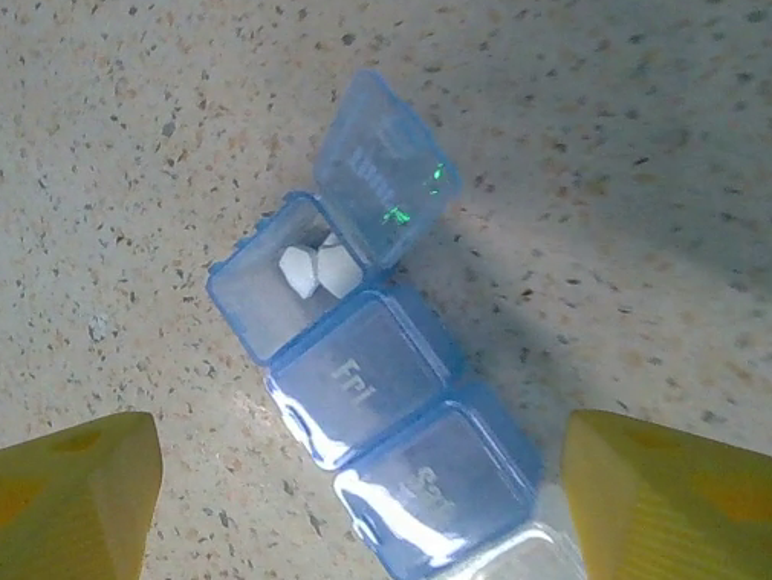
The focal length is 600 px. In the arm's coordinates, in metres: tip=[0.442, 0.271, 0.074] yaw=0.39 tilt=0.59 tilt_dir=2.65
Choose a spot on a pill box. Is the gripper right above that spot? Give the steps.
Pill box: pixel (367, 369)
Spot straight below the gripper: (427, 379)
Offset right in the picture ≈ -0.014 m
Offset up in the picture ≈ 0.001 m
Picture right, in the arm's axes = (cos(yaw), sin(yaw)) = (cos(0.39), sin(0.39)) = (0.925, 0.380)
Picture up, in the arm's axes = (-sin(yaw), cos(yaw)) = (-0.380, 0.925)
Move = offset right * picture right + offset up * picture up = -0.014 * (0.925, 0.380) + 0.001 * (-0.380, 0.925) = (-0.013, -0.004) m
Target = tip + move = (0.442, 0.271) + (-0.013, -0.004) = (0.429, 0.267) m
Distance to move = sqrt((-0.013)^2 + (-0.004)^2) = 0.014 m
Lined up (within 0.02 m)? 0.014 < 0.02, so yes
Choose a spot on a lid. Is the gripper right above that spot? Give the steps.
Lid: pixel (395, 211)
Spot straight below the gripper: (427, 379)
Offset right in the picture ≈ -0.004 m
Offset up in the picture ≈ 0.035 m
Picture right, in the arm's axes = (cos(yaw), sin(yaw)) = (cos(0.39), sin(0.39)) = (0.925, 0.380)
Picture up, in the arm's axes = (-sin(yaw), cos(yaw)) = (-0.380, 0.925)
Move = offset right * picture right + offset up * picture up = -0.004 * (0.925, 0.380) + 0.035 * (-0.380, 0.925) = (-0.017, 0.031) m
Target = tip + move = (0.442, 0.271) + (-0.017, 0.031) = (0.425, 0.302) m
Distance to move = sqrt((-0.017)^2 + 0.031^2) = 0.035 m
Lined up (within 0.02 m)? 0.035 >= 0.02, so no
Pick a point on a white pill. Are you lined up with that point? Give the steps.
White pill: pixel (298, 262)
Spot straight below the gripper: (427, 379)
Offset right in the picture ≈ -0.038 m
Offset up in the picture ≈ 0.022 m
Picture right, in the arm's axes = (cos(yaw), sin(yaw)) = (cos(0.39), sin(0.39)) = (0.925, 0.380)
Picture up, in the arm's axes = (-sin(yaw), cos(yaw)) = (-0.380, 0.925)
Move = offset right * picture right + offset up * picture up = -0.038 * (0.925, 0.380) + 0.022 * (-0.380, 0.925) = (-0.044, 0.006) m
Target = tip + move = (0.442, 0.271) + (-0.044, 0.006) = (0.398, 0.277) m
Distance to move = sqrt((-0.044)^2 + 0.006^2) = 0.044 m
Lined up (within 0.02 m)? 0.044 >= 0.02, so no
